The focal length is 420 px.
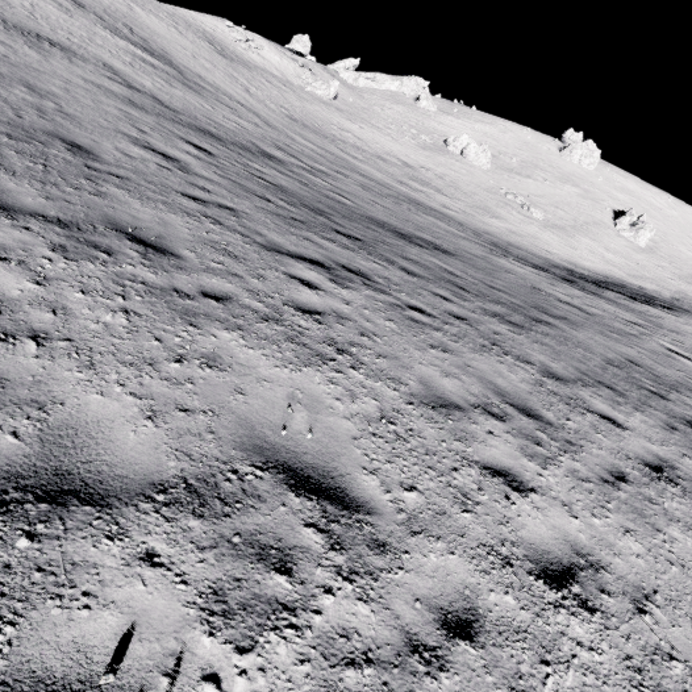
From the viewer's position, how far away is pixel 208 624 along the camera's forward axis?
214 centimetres

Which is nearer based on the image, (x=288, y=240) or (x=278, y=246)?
(x=278, y=246)

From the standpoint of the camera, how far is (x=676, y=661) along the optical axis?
3460mm

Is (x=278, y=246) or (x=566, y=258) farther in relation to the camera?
(x=566, y=258)

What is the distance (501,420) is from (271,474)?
361cm

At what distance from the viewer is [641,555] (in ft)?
14.6

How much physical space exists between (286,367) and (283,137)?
26099 millimetres

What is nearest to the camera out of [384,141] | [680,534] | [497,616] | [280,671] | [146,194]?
[280,671]

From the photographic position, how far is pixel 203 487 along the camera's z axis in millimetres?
2800

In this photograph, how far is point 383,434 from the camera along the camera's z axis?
4.21 metres

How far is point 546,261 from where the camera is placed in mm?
34857

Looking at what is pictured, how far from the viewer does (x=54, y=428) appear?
2.66 m

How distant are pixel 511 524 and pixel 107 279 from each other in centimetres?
472

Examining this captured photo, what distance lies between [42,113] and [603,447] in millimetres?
12308

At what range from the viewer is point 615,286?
126 feet

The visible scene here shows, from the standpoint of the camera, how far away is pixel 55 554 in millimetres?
2085

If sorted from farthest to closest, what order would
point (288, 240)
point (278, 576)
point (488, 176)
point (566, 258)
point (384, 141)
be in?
1. point (488, 176)
2. point (384, 141)
3. point (566, 258)
4. point (288, 240)
5. point (278, 576)

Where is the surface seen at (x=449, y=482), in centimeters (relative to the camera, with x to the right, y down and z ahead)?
(99, 132, 406)

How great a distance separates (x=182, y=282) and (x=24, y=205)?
2067 mm

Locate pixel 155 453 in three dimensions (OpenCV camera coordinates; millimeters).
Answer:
(-1328, 749, 2850)

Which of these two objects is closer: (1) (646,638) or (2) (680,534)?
(1) (646,638)

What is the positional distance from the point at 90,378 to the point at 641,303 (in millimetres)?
35356

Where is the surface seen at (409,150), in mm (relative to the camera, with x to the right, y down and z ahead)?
(7692, -23915, 53149)
